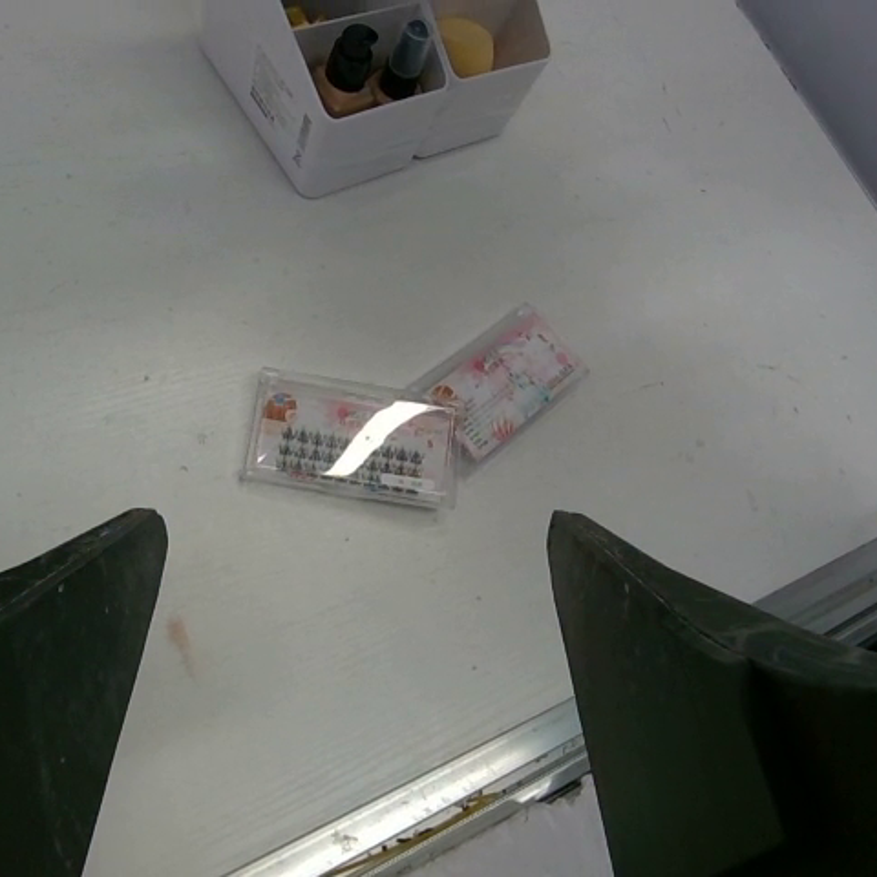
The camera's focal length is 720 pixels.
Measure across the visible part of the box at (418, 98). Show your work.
Real size ≈ 19.5 cm
Edges: (236, 98), (521, 98)
Apparent size = 521 - 236 = 285 px
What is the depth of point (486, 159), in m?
0.526
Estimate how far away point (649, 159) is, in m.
0.580
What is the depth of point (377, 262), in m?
0.463
